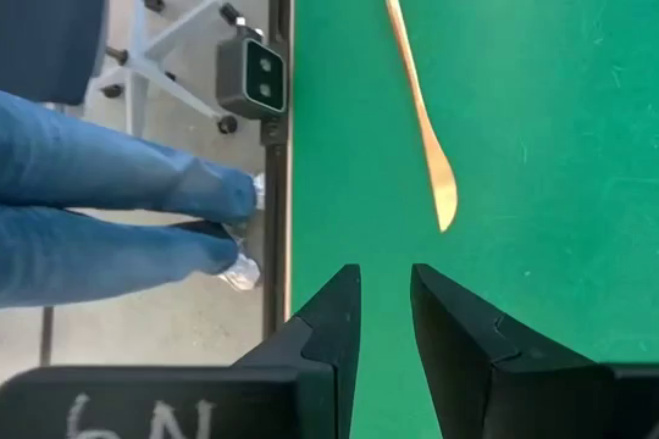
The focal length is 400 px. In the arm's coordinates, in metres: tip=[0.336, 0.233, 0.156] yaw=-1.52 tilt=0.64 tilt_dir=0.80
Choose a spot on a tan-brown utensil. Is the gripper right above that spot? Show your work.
Tan-brown utensil: at (441, 174)
Where the gripper would land: (487, 270)
Gap right in the picture ≈ -0.027 m
Gap up in the picture ≈ 0.061 m
Picture right, in the arm's axes = (cos(yaw), sin(yaw)) = (cos(-1.52), sin(-1.52)) = (0.051, -0.999)
Picture up, in the arm's axes = (-sin(yaw), cos(yaw)) = (0.999, 0.051)
Move = gap right * picture right + gap up * picture up = -0.027 * (0.051, -0.999) + 0.061 * (0.999, 0.051) = (0.060, 0.030) m
Goal = tip + move = (0.336, 0.233) + (0.060, 0.030) = (0.396, 0.263) m
Distance to move = sqrt(0.060^2 + 0.030^2) = 0.067 m
Lined up (within 0.02 m)? 0.067 >= 0.02, so no
